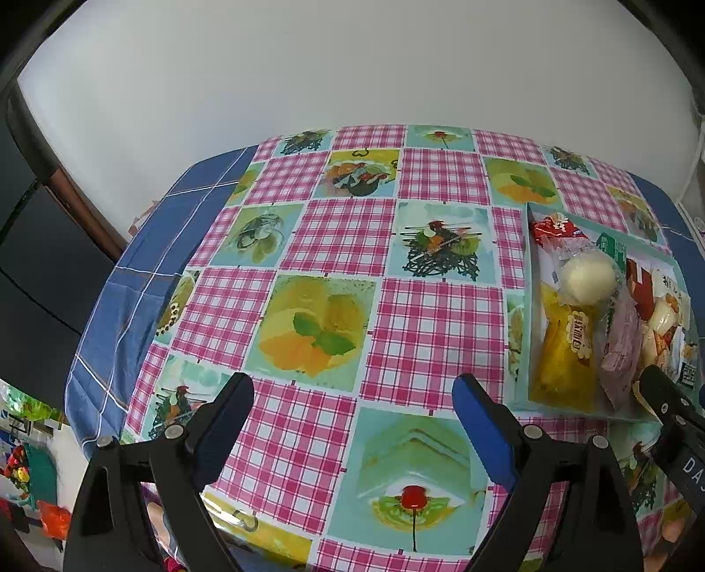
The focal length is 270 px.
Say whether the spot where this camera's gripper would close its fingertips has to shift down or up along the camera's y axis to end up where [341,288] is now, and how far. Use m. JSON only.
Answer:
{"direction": "up", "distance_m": 0.049}

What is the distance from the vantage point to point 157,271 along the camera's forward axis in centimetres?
37.3

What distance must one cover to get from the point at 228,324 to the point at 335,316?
0.127m

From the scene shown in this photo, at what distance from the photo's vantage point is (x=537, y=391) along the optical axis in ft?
0.523

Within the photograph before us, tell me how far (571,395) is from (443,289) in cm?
15.7

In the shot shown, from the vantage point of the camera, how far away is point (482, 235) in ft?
0.915

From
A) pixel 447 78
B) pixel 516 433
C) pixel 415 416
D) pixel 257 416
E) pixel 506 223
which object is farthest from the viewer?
pixel 447 78

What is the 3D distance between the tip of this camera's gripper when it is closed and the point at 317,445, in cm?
11.3

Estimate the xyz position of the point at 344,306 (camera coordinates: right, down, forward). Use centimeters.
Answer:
(-0.6, 0.4, 26.8)

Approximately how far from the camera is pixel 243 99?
42.4cm

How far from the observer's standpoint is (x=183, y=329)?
29.6 cm

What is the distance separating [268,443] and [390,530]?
0.419 feet

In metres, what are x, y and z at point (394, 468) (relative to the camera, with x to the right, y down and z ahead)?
(0.034, 0.129, 0.180)

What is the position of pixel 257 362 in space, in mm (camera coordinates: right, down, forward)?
(-93, 59, 254)

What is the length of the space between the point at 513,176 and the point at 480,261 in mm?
178

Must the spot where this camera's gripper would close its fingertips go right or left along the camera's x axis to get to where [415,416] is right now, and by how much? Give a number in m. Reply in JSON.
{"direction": "right", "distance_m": 0.052}

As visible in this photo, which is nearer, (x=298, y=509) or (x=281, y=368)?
(x=298, y=509)

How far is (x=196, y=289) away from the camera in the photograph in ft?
1.066

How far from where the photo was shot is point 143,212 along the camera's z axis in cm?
79.7

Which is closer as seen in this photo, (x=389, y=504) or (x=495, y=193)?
(x=389, y=504)

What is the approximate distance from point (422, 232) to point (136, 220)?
1007 mm

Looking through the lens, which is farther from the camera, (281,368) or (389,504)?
(281,368)

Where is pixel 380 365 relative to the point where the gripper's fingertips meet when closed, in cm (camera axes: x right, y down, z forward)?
(2.6, 2.0, 9.9)

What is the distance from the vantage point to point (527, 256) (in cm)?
22.7

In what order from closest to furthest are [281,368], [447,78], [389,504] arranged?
[389,504] < [281,368] < [447,78]

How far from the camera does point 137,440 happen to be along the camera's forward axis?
8.82 inches

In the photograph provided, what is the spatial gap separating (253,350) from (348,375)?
103 millimetres
